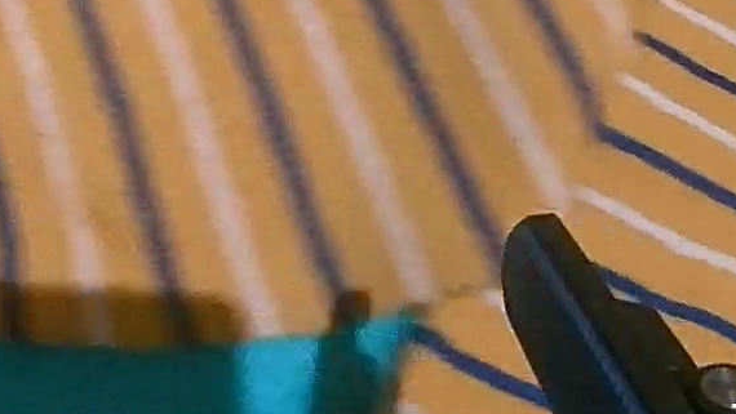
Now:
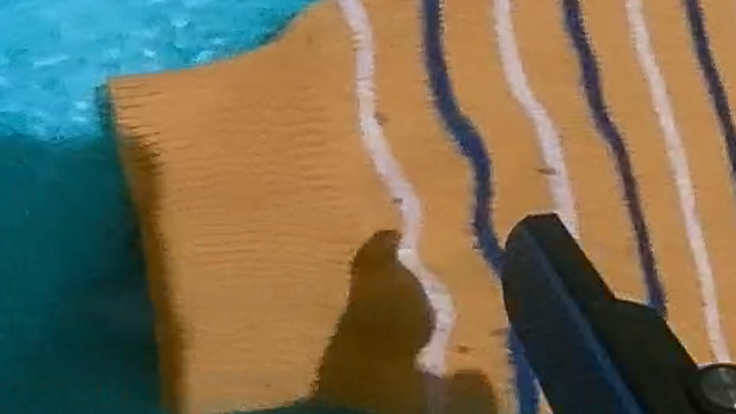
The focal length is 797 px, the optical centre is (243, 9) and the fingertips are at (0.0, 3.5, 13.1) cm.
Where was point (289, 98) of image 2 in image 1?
out of view
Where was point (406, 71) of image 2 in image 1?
out of view
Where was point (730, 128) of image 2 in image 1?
[266, 77]
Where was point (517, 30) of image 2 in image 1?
[25, 25]
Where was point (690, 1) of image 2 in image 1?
out of view
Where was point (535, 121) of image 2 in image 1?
[33, 96]
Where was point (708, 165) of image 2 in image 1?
[235, 114]
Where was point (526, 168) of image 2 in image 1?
[25, 132]
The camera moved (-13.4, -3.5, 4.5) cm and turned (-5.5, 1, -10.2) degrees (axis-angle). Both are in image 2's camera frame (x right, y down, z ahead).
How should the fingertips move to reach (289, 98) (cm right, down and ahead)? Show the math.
Match in image 1: out of view, so can't triangulate
Depth by eye ≈ 16.9 cm
Right of the camera = (x − centre x) × depth ÷ focal length = (289 − 243) × 16.9 ÷ 797 = 1.0 cm
Down from the camera = (y − centre y) × depth ÷ focal length = (98 − 9) × 16.9 ÷ 797 = 1.9 cm
Offset = (right, down, depth) − fingertips = (1.0, 1.9, 16.9) − (0.0, 3.5, 13.1) = (1.0, -1.6, 3.8) cm
Would the fingertips close on that exact spot? no
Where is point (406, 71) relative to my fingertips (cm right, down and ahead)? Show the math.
Match in image 1: out of view, so can't triangulate
Depth by eye ≈ 17.6 cm
Right of the camera = (x − centre x) × depth ÷ focal length = (406 − 243) × 17.6 ÷ 797 = 3.6 cm
Down from the camera = (y − centre y) × depth ÷ focal length = (71 − 9) × 17.6 ÷ 797 = 1.4 cm
Offset = (right, down, depth) − fingertips = (3.6, 1.4, 17.6) − (0.0, 3.5, 13.1) = (3.6, -2.1, 4.5) cm
Would the fingertips close on that exact spot? no
